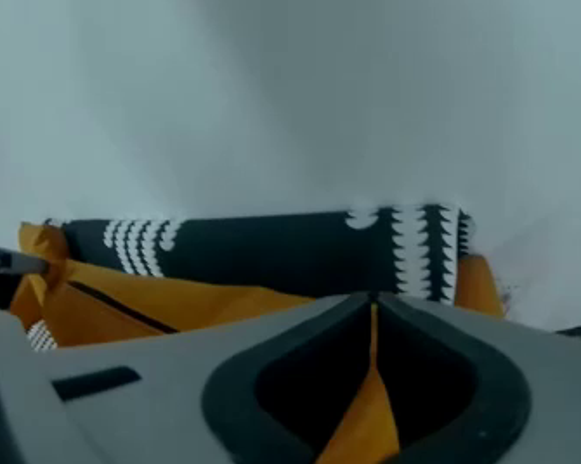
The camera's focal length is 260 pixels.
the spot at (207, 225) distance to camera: 514 mm
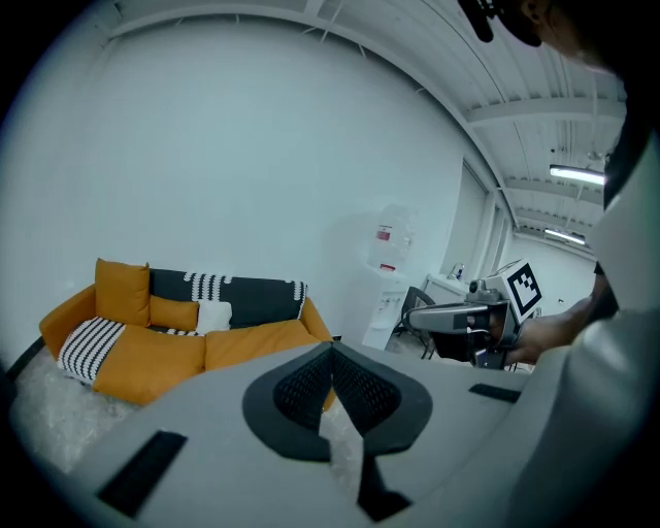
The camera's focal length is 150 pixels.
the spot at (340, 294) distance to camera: 1283 mm
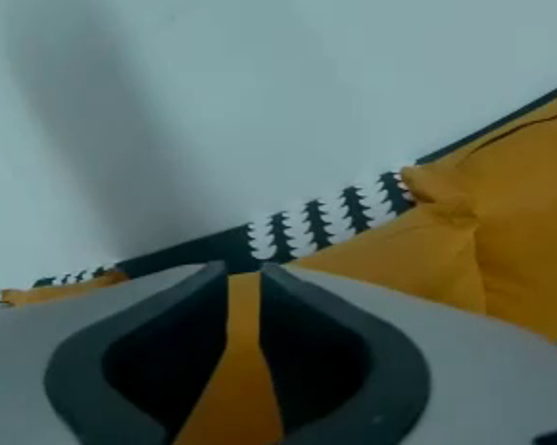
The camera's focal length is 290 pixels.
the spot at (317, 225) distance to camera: 489 mm
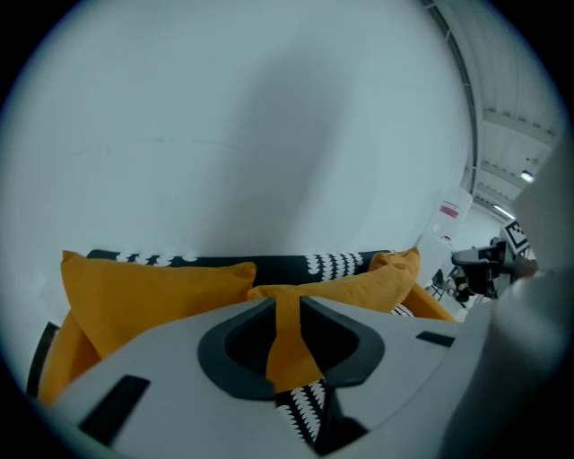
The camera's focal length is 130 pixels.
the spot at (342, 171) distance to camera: 372 mm
